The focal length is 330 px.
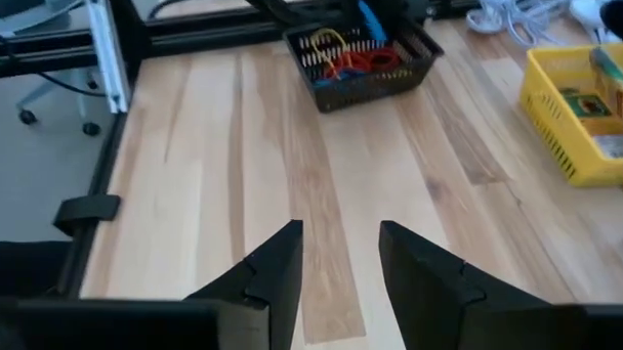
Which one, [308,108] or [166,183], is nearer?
[166,183]

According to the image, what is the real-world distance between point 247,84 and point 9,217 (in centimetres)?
151.1

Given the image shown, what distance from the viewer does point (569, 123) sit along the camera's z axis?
0.968 ft

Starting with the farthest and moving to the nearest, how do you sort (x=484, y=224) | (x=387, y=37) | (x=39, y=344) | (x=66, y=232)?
(x=387, y=37) → (x=66, y=232) → (x=484, y=224) → (x=39, y=344)

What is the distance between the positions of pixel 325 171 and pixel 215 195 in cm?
11.3

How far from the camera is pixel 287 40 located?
38.8cm

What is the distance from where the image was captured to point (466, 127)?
0.365 meters

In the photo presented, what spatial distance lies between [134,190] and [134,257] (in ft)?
0.250

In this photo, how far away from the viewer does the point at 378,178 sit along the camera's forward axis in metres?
0.332

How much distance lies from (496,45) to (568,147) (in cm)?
21.0

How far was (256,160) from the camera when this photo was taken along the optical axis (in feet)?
1.164

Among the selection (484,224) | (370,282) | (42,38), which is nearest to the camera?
(370,282)

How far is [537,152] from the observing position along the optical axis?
0.339 m

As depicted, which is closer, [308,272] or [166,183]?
[308,272]

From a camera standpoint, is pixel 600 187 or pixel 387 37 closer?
pixel 600 187

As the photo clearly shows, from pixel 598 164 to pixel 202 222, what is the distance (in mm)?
345

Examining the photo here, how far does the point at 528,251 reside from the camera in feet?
0.916

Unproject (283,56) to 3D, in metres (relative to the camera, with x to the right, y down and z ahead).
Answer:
(-0.039, -0.165, 0.462)

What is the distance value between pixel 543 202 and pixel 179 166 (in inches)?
14.26

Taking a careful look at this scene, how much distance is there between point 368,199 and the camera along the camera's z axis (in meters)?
0.318

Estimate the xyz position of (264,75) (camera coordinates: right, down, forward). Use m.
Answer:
(-0.062, -0.132, 0.440)

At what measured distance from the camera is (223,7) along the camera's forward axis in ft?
1.768

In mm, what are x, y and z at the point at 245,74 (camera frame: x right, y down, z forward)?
(-89, -135, 443)
